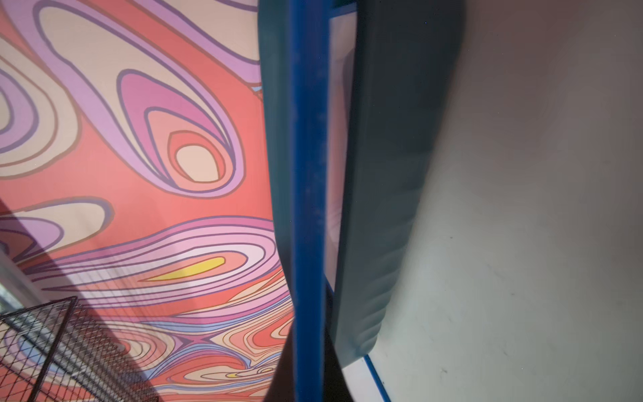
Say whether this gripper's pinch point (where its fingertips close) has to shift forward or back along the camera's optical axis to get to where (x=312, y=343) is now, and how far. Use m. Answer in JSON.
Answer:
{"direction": "back", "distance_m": 0.031}

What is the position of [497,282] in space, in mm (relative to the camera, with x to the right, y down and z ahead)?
(102, 42, 123)

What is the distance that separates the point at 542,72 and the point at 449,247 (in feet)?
0.316

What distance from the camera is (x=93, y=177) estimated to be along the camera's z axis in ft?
0.997

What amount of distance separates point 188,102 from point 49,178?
199mm

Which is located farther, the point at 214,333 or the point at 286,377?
the point at 214,333

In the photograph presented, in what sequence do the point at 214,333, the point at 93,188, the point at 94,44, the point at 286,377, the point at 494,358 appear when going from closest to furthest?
the point at 286,377, the point at 494,358, the point at 94,44, the point at 93,188, the point at 214,333

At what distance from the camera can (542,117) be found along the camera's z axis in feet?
0.310

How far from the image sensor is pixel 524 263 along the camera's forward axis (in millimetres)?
109

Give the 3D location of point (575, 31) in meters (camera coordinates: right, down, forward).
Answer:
(0.096, -0.057, 0.082)

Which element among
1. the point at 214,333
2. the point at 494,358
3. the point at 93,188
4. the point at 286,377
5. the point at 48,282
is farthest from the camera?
the point at 214,333

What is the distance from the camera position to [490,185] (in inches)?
4.65

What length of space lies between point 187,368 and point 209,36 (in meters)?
0.699

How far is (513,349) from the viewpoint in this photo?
0.120 m

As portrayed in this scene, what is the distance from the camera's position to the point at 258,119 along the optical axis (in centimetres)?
33.2

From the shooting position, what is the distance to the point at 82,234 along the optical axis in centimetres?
33.6

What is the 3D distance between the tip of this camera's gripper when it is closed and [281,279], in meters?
0.448

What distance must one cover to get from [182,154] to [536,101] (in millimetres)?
363

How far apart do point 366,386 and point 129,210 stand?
41.6 centimetres

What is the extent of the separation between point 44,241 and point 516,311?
0.533 metres

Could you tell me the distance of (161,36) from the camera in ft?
0.833

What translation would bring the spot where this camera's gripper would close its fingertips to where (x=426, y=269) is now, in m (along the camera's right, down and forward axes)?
(0.088, -0.002, 0.077)

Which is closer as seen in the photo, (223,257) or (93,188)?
(93,188)

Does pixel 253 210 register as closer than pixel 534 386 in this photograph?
No

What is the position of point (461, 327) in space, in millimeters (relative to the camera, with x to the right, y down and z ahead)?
(100, 78, 149)

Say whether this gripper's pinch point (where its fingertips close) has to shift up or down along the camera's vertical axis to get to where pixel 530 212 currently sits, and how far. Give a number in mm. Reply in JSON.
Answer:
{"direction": "up", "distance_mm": 46}

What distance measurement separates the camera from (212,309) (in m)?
0.503
